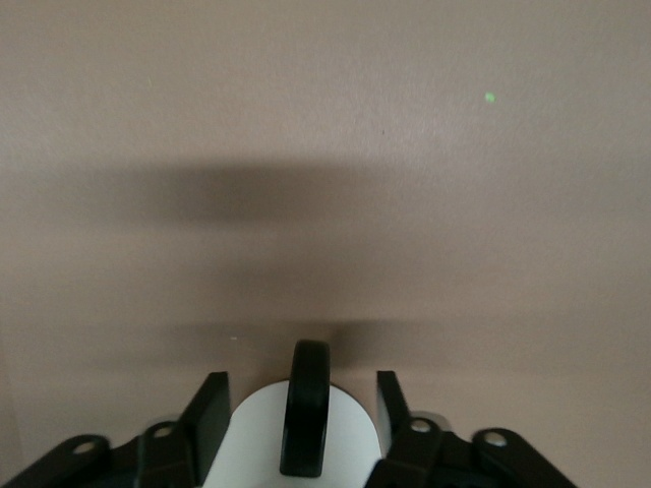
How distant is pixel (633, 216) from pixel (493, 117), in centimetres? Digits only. 9.1
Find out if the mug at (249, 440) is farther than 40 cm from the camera no
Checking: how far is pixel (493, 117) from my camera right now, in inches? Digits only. 7.5
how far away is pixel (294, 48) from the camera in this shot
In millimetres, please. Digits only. 185
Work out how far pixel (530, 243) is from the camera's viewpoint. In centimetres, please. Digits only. 20.5
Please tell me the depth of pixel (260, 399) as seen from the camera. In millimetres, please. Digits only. 212
